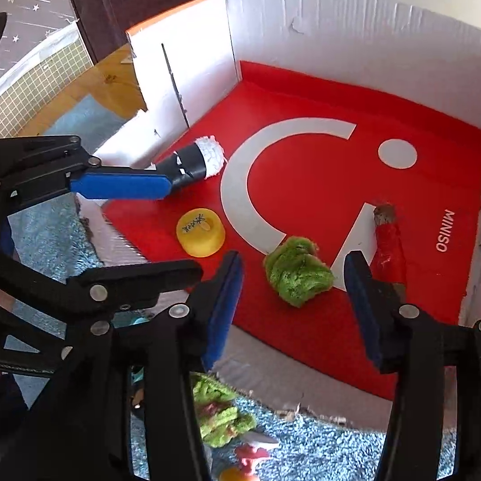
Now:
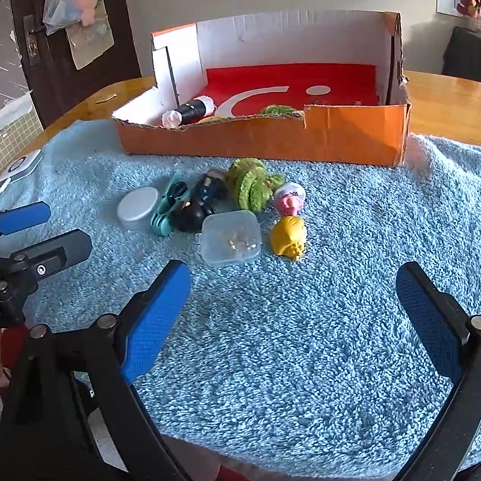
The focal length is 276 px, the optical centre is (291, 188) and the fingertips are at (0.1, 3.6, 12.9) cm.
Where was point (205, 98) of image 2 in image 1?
[210, 146]
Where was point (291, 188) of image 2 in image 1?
[259, 443]
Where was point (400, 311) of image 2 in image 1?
out of view
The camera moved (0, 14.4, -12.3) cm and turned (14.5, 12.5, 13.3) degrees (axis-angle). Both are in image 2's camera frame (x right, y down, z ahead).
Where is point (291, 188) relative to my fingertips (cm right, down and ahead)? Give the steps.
In image 1: (259, 443)
Lens distortion: too large to triangulate
Estimated depth ≈ 17.8 cm
Right of the camera = (x − centre x) × depth ÷ focal length = (291 − 291) × 17.8 ÷ 276 = 0.0 cm
Down from the camera = (y − centre y) × depth ÷ focal length = (188 − 188) × 17.8 ÷ 276 = 0.0 cm
Offset = (right, down, depth) − fingertips = (0.0, 0.0, 17.8) − (0.1, 3.6, 12.9) = (-0.1, -3.6, 4.9) cm
Between the fingers? no
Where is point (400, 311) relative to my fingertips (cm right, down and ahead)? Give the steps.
In image 1: out of view, so can't triangulate
Estimated depth ≈ 12.1 cm
Right of the camera ≈ 5.5 cm
Down from the camera ≈ 6.2 cm
Offset = (right, down, depth) − fingertips = (5.5, 6.2, 12.1) − (0.1, 3.6, 12.9) = (5.4, 2.6, -0.8) cm
Between the fingers? no
